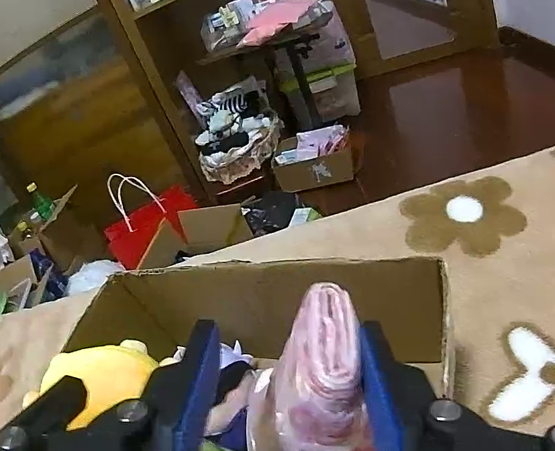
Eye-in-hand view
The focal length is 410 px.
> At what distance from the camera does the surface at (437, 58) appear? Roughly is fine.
It's 1.8 metres away.
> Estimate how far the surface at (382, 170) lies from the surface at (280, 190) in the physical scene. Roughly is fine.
Approximately 0.3 metres.
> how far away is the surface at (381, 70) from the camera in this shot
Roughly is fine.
Maybe 1.8 metres.
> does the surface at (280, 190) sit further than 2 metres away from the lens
no
